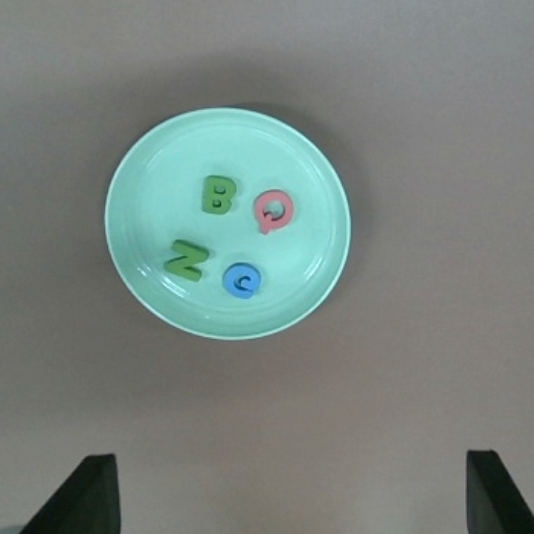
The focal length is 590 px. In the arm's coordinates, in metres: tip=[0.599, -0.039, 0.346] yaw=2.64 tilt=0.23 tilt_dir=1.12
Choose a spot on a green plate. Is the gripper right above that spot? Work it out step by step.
Green plate: pixel (223, 139)
Going straight down, the gripper lands at: (308, 180)
Offset right in the image ≈ -0.067 m
Offset up in the image ≈ 0.035 m
Image right, in the arm's axes = (cos(yaw), sin(yaw)) = (cos(2.64), sin(2.64)) = (-0.877, 0.481)
Image up, in the arm's axes = (-sin(yaw), cos(yaw)) = (-0.481, -0.877)
Move = offset right * image right + offset up * image up = -0.067 * (-0.877, 0.481) + 0.035 * (-0.481, -0.877) = (0.042, -0.063) m
New position = tip + move = (0.599, -0.039) + (0.042, -0.063) = (0.641, -0.102) m
Length of the move = sqrt(0.042^2 + (-0.063)^2) = 0.076 m
Lined up (within 0.02 m)? 0.076 >= 0.02, so no
